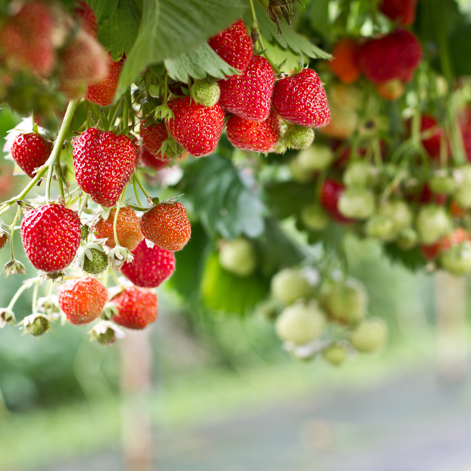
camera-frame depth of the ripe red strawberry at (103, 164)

15.4 in.

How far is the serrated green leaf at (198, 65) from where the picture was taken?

15.2 in.

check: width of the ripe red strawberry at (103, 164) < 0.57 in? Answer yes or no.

No.

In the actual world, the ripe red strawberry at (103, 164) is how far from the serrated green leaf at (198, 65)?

2.7 in.

